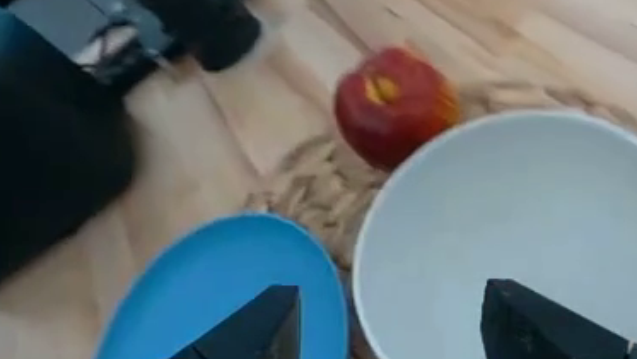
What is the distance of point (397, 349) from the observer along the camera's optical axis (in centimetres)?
24.3

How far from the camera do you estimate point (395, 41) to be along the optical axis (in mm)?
487

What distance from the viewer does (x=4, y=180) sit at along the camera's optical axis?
1.646ft

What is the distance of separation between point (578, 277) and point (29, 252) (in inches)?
20.08

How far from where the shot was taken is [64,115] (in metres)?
0.50

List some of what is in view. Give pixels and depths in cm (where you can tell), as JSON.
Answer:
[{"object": "small white bowl", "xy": [530, 276]}, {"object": "red apple", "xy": [395, 103], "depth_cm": 32.1}]

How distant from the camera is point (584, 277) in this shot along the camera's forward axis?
0.848 feet

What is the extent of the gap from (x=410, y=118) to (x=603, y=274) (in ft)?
0.44

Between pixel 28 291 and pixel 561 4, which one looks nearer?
pixel 561 4

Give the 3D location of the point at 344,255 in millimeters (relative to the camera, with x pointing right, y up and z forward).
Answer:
(18, -52, 373)

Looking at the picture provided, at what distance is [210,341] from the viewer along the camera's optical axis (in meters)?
0.08

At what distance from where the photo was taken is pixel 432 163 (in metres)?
0.30

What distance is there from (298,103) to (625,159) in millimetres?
312

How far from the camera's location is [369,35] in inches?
20.13

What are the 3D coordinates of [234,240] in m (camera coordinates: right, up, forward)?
(-0.060, -0.044, 0.404)

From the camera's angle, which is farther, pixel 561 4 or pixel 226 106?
pixel 226 106

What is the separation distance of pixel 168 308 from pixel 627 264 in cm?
30.5

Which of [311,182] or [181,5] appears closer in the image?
[311,182]
